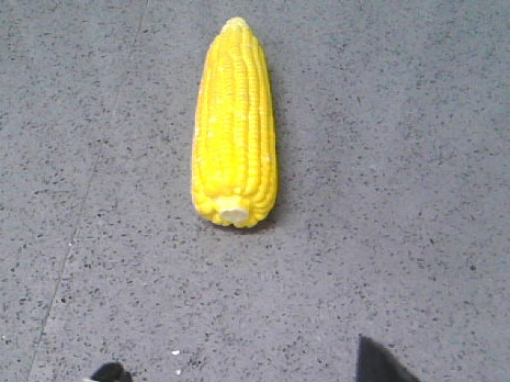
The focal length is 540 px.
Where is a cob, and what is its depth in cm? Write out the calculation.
Pixel: (234, 158)
Edges: (195, 122), (273, 122)
Apparent span = 273 − 195 = 78 px
True span ≈ 4.8 cm
Depth = focal length × true span / apparent span = 540 × 4.8 / 78 = 33.2 cm
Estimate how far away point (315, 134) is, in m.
0.38
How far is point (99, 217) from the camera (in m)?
0.34
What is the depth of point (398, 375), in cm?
10.1
